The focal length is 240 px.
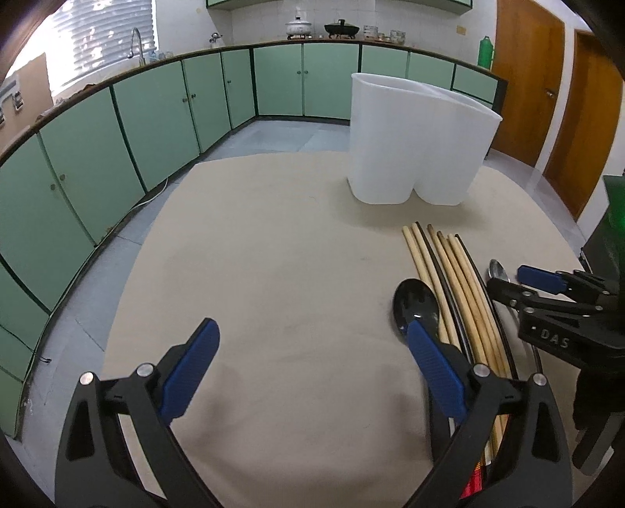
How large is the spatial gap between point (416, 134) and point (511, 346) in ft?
0.610

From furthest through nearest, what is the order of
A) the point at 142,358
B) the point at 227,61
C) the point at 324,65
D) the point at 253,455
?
the point at 324,65
the point at 227,61
the point at 142,358
the point at 253,455

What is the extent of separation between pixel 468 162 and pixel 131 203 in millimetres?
1400

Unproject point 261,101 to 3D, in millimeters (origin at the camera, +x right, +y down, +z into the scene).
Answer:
(-490, -1420, 1827)

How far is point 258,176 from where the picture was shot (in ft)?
0.894

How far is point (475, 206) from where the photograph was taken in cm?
24.1

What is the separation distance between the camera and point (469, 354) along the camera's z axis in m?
0.129

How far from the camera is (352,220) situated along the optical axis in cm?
21.7

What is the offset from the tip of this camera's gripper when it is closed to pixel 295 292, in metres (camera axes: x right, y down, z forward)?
(-0.013, -0.010, 0.036)

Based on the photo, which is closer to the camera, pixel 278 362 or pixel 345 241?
pixel 278 362

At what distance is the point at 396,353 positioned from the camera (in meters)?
0.136

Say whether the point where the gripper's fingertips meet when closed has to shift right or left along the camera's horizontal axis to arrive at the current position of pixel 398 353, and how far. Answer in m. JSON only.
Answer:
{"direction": "right", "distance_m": 0.053}

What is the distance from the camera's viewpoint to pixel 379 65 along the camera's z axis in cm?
133.0

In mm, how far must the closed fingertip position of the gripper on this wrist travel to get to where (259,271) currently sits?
68

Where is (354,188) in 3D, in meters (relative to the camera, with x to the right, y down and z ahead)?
(0.040, -0.070, 0.239)

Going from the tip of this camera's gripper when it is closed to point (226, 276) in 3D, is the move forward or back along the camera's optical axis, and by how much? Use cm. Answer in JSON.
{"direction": "forward", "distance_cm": 4.5}

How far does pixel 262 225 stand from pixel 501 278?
0.225 metres

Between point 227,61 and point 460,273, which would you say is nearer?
point 460,273

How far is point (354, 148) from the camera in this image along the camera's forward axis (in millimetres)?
211

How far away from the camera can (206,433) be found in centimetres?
10.0

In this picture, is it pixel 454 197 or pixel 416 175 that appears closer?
pixel 416 175

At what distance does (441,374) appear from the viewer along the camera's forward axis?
7.5 centimetres

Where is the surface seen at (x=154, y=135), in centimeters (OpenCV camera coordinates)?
(-87.4, -66.1, 97.4)

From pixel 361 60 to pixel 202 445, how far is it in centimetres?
206.3

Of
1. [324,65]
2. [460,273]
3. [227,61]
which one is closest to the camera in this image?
[460,273]

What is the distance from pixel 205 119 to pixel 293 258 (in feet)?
5.285

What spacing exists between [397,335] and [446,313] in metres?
0.043
